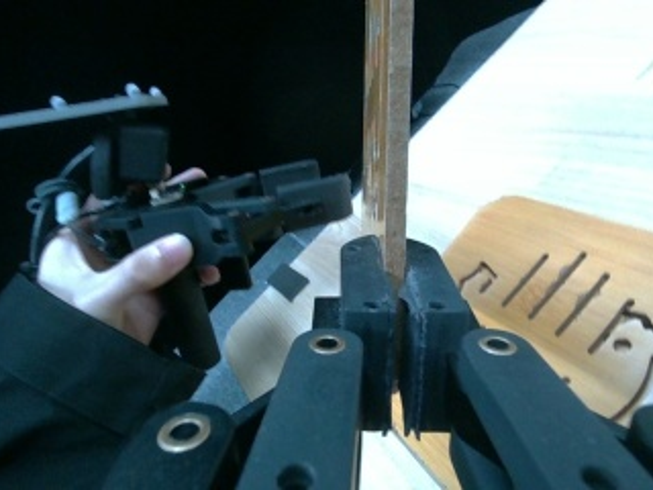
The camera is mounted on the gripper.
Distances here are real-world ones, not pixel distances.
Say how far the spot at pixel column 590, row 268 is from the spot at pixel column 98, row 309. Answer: I'd say 229 millimetres.
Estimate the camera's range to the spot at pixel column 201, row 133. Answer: The spot at pixel column 201, row 133 sits about 1120 millimetres away.
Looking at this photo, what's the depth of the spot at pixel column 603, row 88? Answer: 277 millimetres or so.
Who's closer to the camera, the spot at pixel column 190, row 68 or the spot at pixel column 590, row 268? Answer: The spot at pixel column 590, row 268.
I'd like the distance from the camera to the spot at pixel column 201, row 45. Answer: It's about 1060 millimetres away.
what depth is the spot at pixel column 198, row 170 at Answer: The camera is 306 millimetres from the spot at pixel column 198, row 170.
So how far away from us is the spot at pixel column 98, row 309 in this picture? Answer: It's roughly 217 millimetres from the lens.
